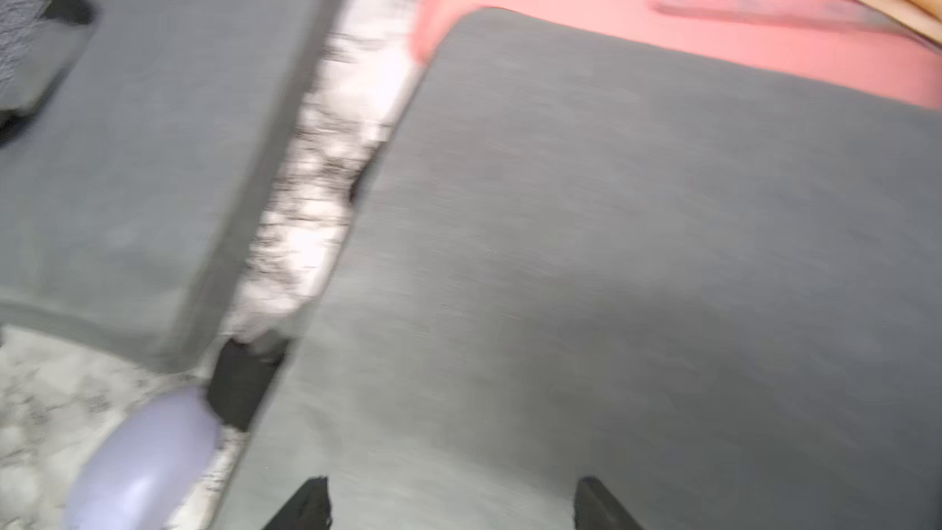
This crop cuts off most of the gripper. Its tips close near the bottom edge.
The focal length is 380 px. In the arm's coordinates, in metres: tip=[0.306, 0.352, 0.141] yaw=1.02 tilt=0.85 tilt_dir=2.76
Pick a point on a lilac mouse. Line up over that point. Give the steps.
Lilac mouse: at (141, 474)
Going straight down, the gripper lands at: (495, 486)
Gap right in the picture ≈ -0.202 m
Gap up in the picture ≈ 0.002 m
Picture right, in the arm's axes = (cos(yaw), sin(yaw)) = (cos(1.02), sin(1.02)) = (0.523, 0.852)
Picture up, in the arm's axes = (-sin(yaw), cos(yaw)) = (-0.852, 0.523)
Move = gap right × picture right + gap up × picture up = -0.202 × (0.523, 0.852) + 0.002 × (-0.852, 0.523) = (-0.107, -0.171) m
New position = tip + move = (0.306, 0.352) + (-0.107, -0.171) = (0.199, 0.181) m
Distance to move = √((-0.107)² + (-0.171)²) = 0.202 m
Lined up already (within 0.02 m)? 0.202 ≥ 0.02, so no
